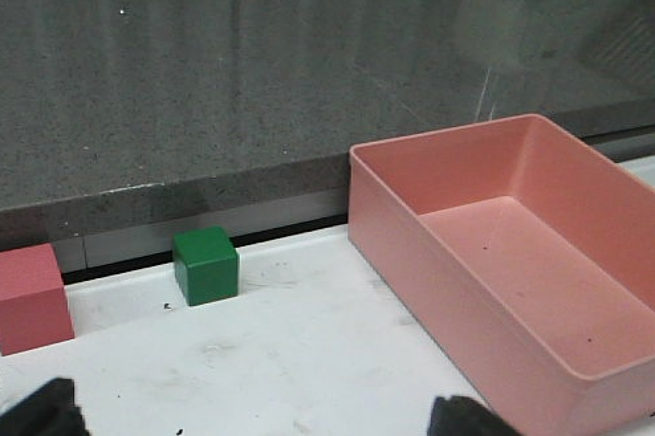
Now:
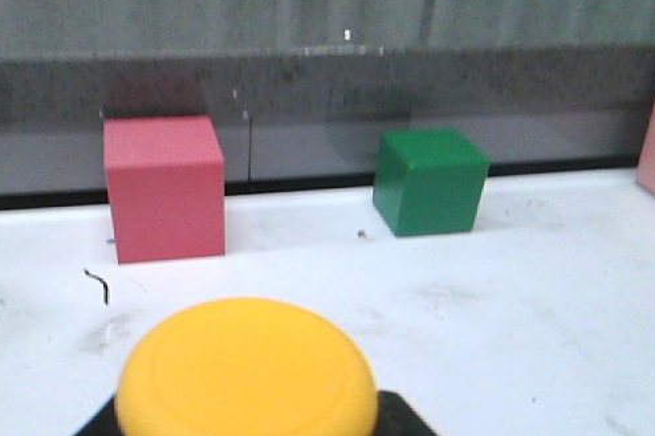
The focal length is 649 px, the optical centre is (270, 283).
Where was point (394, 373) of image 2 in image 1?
[181, 413]
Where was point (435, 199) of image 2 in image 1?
[209, 281]
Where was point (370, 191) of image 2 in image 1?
[173, 268]
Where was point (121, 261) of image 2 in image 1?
[3, 354]
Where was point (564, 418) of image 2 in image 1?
[271, 425]
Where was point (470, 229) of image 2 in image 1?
[236, 294]
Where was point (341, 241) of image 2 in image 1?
[153, 315]
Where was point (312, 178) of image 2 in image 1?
[132, 259]
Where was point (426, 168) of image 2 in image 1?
[199, 267]
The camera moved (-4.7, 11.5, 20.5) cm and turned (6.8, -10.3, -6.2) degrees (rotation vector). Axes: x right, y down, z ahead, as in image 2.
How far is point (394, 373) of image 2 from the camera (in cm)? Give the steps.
Same point in image 1: (181, 413)
Lens distortion: small
Without the rotation = (181, 413) rotated by (-6.8, 10.3, 6.2) degrees = (279, 489)
Disparity in y = 489 − 373 = 116 px
Pixels from centre = 489 − 283 = 206 px
Depth = (focal length × move down − pixels from centre × move ahead) / disparity = (649 × 11.5 − 206 × 20.5) / 116 = (7463.5 − 4223) / 116 = 3240.5 / 116 = 27.9 cm
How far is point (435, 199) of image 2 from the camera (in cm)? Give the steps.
Same point in image 1: (209, 281)
Lens distortion: small
Without the rotation = (209, 281) rotated by (-6.8, 10.3, 6.2) degrees = (322, 358)
Disparity in y = 358 − 199 = 159 px
Pixels from centre = 358 − 283 = 75 px
Depth = (focal length × move down − pixels from centre × move ahead) / disparity = (649 × 11.5 − 75 × 20.5) / 159 = (7463.5 − 1537.5) / 159 = 5926 / 159 = 37.3 cm
